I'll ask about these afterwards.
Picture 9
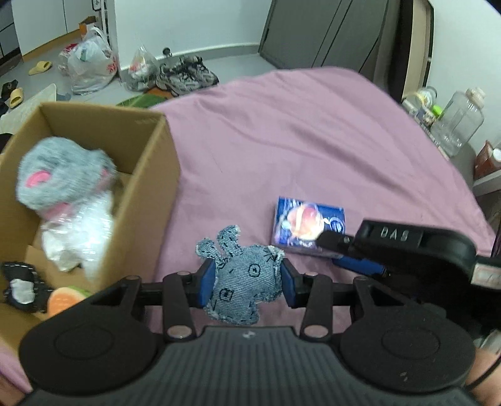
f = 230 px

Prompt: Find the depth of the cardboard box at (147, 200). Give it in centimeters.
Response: In camera coordinates, the cardboard box at (147, 200) has a depth of 14.8 cm.

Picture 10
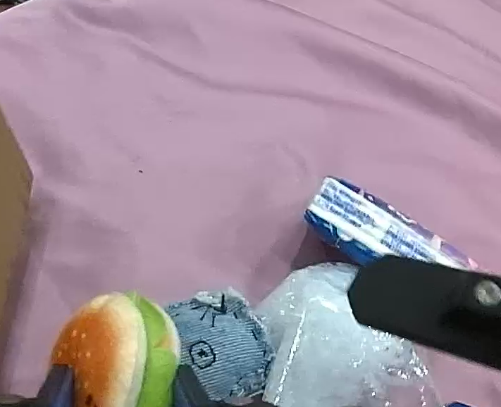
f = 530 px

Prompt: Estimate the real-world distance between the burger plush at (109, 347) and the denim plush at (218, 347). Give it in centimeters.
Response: The real-world distance between the burger plush at (109, 347) and the denim plush at (218, 347) is approximately 4.4 cm.

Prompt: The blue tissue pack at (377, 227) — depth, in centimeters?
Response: Seen from the camera, the blue tissue pack at (377, 227) lies at a depth of 17.3 cm.

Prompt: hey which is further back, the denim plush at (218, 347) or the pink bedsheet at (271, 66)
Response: When the denim plush at (218, 347) and the pink bedsheet at (271, 66) are compared by camera distance, the farther is the pink bedsheet.

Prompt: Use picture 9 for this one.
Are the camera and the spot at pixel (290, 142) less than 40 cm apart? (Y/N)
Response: Y.

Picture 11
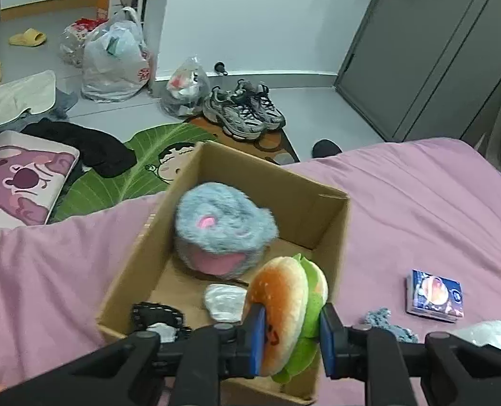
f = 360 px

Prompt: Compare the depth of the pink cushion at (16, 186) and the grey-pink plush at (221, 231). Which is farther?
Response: Between the pink cushion at (16, 186) and the grey-pink plush at (221, 231), the object deeper in the scene is the pink cushion.

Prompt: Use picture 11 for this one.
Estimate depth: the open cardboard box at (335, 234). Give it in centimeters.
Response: In camera coordinates, the open cardboard box at (335, 234) has a depth of 30.9 cm.

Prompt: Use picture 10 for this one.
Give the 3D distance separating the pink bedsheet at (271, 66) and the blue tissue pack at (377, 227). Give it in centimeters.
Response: The pink bedsheet at (271, 66) and the blue tissue pack at (377, 227) are 12.2 cm apart.

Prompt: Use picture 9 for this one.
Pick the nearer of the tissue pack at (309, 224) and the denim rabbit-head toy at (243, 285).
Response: Of the tissue pack at (309, 224) and the denim rabbit-head toy at (243, 285), the shallower in depth is the denim rabbit-head toy.

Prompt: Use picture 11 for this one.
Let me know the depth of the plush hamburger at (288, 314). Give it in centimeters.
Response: As far as I can tell, the plush hamburger at (288, 314) is 12.5 cm from the camera.

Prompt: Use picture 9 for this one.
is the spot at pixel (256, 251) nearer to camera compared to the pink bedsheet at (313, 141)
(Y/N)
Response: Y.

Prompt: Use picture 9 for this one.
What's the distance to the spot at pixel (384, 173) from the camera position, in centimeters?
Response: The distance between the camera and the spot at pixel (384, 173) comes out to 28.4 cm.

